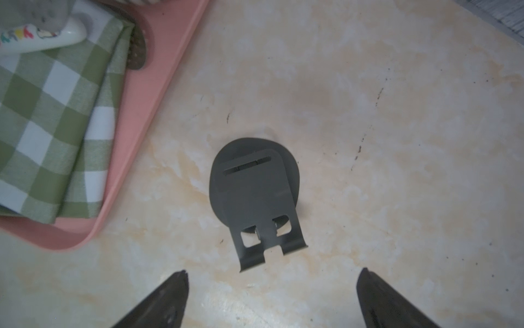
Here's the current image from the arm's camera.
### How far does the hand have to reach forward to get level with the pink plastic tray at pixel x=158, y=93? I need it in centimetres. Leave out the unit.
9.7

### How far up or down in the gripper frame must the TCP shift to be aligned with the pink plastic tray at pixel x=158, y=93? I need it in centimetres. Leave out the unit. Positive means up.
+7.5

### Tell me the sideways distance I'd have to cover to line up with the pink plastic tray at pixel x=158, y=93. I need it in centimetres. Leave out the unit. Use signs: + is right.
-8.8

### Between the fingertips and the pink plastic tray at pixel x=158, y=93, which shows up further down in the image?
the fingertips

